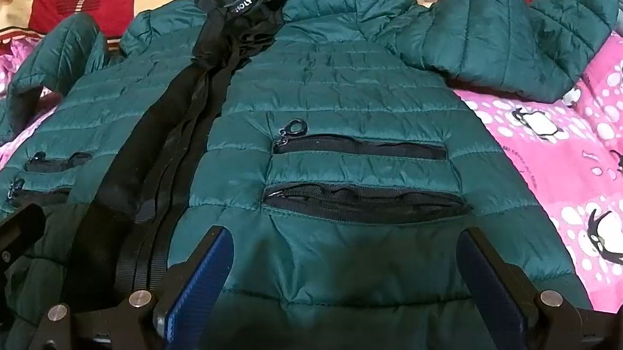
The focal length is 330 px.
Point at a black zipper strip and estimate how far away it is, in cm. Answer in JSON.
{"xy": [332, 202], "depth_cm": 17.2}
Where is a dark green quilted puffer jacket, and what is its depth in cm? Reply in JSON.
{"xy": [347, 337], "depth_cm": 11.8}
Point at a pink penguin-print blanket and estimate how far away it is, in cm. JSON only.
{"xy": [606, 188], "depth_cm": 19.8}
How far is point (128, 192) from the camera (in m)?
0.171
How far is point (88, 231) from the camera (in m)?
0.139
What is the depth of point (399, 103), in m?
0.245
